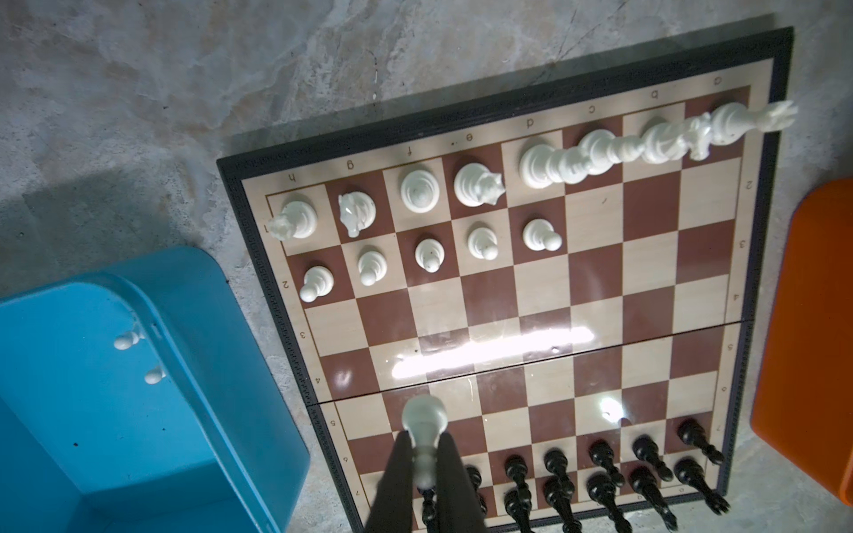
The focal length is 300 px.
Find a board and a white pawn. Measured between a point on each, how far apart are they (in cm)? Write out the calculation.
Board: pixel (596, 336), depth: about 18.6 cm
White pawn: pixel (318, 285), depth: about 16.4 cm
Difference across the image: about 16.8 cm
Depth difference = 18.6 - 16.4 = 2.2 cm
Distance = sqrt(difference across the image^2 + depth difference^2) = sqrt(16.8^2 + 2.2^2) = 16.9 cm
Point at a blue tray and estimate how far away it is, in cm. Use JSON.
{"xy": [185, 454], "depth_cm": 22.5}
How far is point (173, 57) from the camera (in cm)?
15.3
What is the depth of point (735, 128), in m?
0.143
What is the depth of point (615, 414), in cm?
20.4
